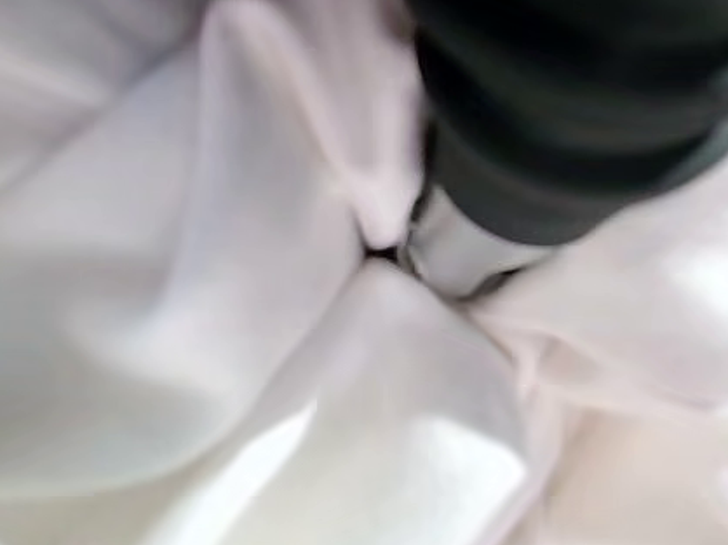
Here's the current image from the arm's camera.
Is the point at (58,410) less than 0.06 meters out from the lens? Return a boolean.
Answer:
False
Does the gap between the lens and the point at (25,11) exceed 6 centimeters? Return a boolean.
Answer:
True
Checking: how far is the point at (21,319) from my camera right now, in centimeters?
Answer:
8.8 centimeters.
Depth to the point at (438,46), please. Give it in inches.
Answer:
It's about 2.9 inches away.
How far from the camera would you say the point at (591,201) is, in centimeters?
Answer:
Somewhere near 7.7 centimeters.
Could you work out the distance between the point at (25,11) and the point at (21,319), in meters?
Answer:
approx 0.051 meters
